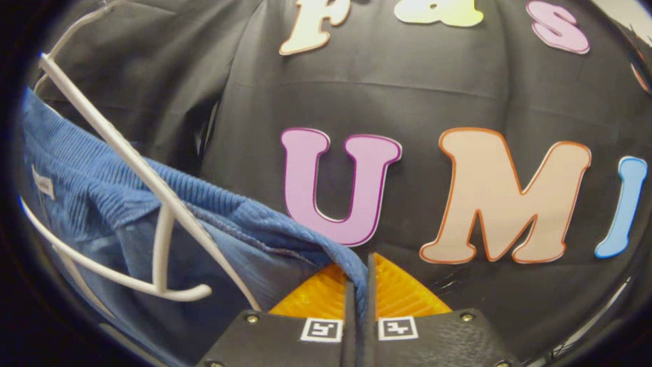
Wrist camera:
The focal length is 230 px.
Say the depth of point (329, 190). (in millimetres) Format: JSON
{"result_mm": 489}
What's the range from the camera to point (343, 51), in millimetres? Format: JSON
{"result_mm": 473}
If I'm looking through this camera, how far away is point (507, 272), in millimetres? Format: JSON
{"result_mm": 322}
